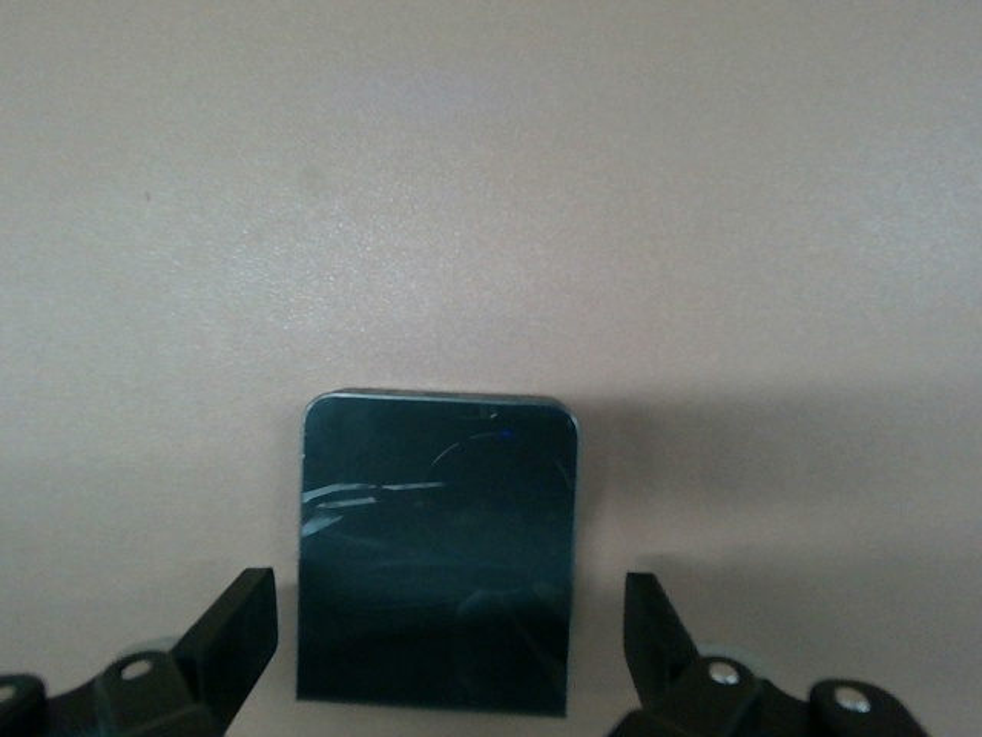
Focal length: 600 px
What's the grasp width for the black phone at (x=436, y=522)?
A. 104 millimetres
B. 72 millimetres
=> B
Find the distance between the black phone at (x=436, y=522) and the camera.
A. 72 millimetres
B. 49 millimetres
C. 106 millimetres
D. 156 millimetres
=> D
